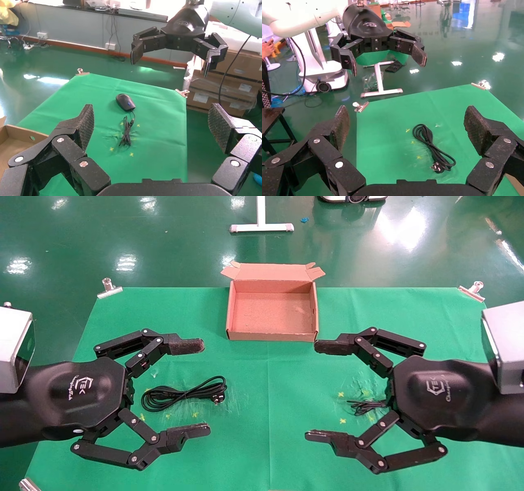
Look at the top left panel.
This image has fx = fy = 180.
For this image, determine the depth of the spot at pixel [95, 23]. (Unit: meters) 2.785 meters
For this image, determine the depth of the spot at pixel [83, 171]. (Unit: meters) 0.082 meters
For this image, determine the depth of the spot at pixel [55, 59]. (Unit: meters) 2.806 meters
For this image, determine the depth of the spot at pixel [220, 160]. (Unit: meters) 1.408 meters
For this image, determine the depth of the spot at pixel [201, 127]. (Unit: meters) 1.723 meters
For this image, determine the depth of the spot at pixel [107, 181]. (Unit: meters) 0.076 meters
